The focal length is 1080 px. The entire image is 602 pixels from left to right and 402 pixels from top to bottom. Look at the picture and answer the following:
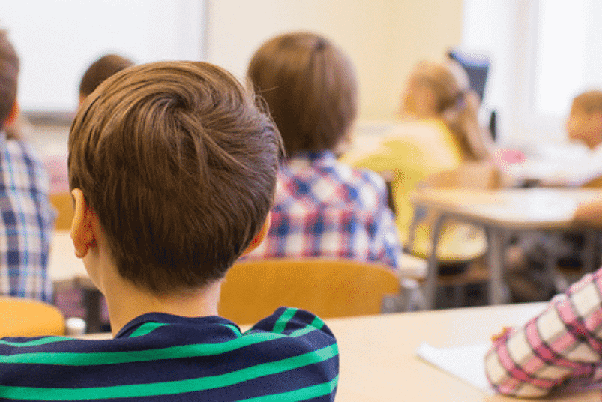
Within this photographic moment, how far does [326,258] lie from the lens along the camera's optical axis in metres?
2.10

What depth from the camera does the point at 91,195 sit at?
0.94 meters

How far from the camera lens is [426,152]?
397 centimetres

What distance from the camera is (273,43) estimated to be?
2205mm

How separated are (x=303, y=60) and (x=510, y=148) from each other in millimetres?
4066

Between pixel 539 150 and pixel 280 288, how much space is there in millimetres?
3924

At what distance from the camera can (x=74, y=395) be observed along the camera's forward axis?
2.83 ft

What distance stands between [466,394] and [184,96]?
735mm

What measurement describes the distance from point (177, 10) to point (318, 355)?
5.36 meters

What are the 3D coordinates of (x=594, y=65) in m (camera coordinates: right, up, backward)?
(1.58, 0.73, -5.79)

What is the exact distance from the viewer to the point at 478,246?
4.00 metres

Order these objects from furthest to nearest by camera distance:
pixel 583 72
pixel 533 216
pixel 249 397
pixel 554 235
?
pixel 583 72 → pixel 554 235 → pixel 533 216 → pixel 249 397

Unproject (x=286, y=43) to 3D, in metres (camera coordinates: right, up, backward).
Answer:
(-0.03, 0.32, -2.19)

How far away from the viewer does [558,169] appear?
4.91 m

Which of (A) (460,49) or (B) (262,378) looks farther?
(A) (460,49)

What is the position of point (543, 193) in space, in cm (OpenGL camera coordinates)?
(92, 3, -406)

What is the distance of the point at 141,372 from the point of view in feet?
2.87

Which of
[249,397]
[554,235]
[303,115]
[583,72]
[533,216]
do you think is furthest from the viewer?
[583,72]

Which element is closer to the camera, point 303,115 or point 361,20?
point 303,115

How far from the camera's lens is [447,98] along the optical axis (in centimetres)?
421

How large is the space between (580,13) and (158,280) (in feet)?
17.6

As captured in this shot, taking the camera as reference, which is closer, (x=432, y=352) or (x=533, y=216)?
(x=432, y=352)

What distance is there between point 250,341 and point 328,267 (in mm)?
1020
